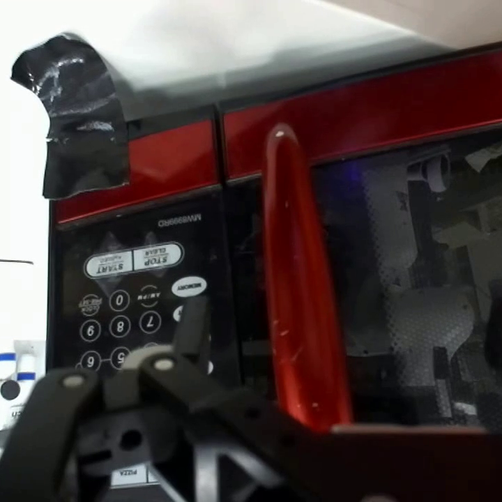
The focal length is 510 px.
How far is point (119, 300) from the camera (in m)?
0.256
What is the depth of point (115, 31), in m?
0.251
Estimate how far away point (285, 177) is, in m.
0.220
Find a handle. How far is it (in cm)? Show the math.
Location: (295, 279)
Edges: (265, 281), (330, 273)
Size in pixels = √((330 - 265)² + (281 - 273)²) = 65 px
Real size ≈ 2.7 cm
Distance from the camera = focal length × real size / size in pixels = 510 × 2.7 / 65 = 21.2 cm
